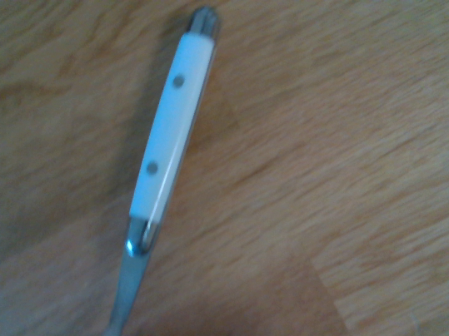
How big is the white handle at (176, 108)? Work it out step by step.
Actual size: about 7.7 cm
Edge pixels: (143, 219), (200, 34)
Apparent size = sqrt((200 - 143)^2 + (219 - 34)^2) = 194 px
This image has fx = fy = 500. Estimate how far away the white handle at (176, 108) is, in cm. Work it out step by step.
Distance from the camera = focal length * actual size / apparent size = 500 * 7.7 / 194 = 19.8 cm
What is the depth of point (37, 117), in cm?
22.6
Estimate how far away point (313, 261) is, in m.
0.20
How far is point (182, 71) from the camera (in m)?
0.20
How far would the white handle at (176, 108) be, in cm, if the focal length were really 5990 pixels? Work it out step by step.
Distance from the camera = focal length * actual size / apparent size = 5990 * 7.7 / 194 = 237.7 cm
